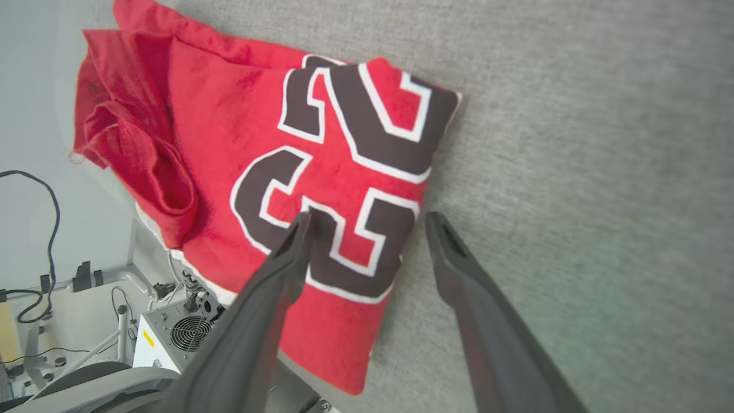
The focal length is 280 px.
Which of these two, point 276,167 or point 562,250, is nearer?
point 562,250

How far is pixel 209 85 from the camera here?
0.472 ft

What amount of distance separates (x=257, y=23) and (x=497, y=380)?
0.19 meters

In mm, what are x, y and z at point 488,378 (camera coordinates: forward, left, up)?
(60, -27, -39)

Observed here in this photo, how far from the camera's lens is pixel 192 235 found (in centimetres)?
15.8

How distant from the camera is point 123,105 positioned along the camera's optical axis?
146mm

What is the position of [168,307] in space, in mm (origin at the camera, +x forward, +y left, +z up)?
(772, 553, -297)

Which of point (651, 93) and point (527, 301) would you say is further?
point (527, 301)

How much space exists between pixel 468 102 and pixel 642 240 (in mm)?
69

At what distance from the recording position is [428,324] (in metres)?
0.12

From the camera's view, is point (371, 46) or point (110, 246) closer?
point (371, 46)

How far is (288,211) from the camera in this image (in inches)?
4.35

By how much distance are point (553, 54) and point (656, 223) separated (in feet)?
0.20

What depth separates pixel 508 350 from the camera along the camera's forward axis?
0.198ft

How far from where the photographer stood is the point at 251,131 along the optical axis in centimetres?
13.3

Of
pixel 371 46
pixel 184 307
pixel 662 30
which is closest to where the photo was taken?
pixel 662 30

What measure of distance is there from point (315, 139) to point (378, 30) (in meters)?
0.05

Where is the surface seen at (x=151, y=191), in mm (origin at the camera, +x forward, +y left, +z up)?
(148, 115, 6)

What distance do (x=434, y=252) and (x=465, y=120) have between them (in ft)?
0.16

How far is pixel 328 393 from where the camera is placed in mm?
165

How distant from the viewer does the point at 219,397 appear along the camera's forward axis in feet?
0.17

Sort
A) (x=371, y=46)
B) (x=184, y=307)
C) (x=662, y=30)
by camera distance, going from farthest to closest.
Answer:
(x=184, y=307)
(x=371, y=46)
(x=662, y=30)

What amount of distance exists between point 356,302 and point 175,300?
1.02 meters
